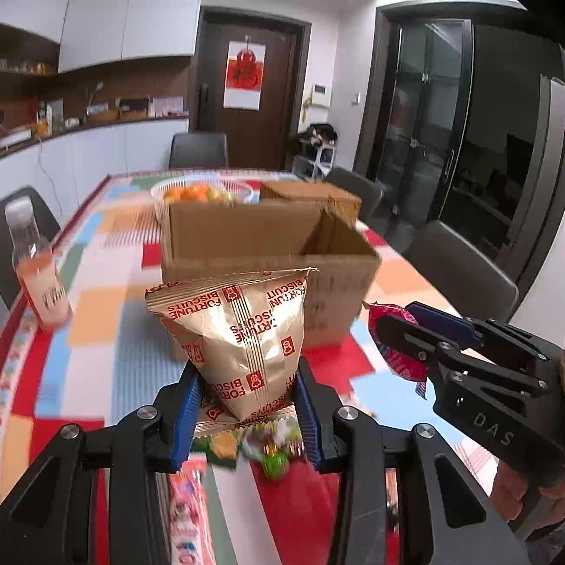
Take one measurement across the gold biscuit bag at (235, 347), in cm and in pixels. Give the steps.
Actual size ≈ 5.9 cm
Opposite edges: (226, 278), (245, 422)
Apparent size = √((245 - 226)² + (422 - 278)²) = 145 px
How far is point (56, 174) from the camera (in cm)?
125.7
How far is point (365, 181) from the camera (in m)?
0.83
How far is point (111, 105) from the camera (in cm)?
152.5
